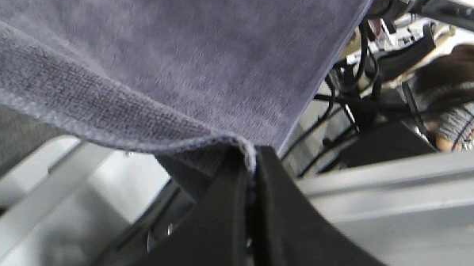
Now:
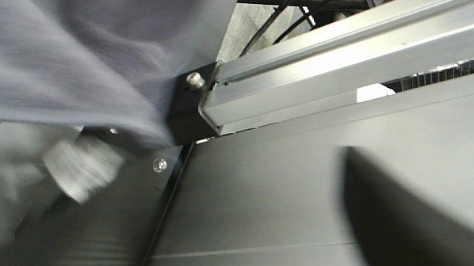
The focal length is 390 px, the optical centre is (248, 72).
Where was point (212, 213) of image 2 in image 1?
out of view
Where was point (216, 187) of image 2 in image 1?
out of view
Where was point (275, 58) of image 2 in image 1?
[329, 187]
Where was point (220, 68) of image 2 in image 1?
hidden
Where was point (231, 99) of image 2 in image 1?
hidden
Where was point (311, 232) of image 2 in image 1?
out of view
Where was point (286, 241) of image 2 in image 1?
out of view
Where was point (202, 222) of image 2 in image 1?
out of view
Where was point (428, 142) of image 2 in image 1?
out of view
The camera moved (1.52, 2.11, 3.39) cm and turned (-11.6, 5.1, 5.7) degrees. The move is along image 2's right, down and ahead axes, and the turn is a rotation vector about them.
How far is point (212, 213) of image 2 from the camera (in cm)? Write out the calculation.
In image 1: out of view, so can't triangulate
Depth: about 26.2 cm
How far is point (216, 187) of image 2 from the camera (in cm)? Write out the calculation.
In image 1: out of view, so can't triangulate
Depth: about 27.5 cm
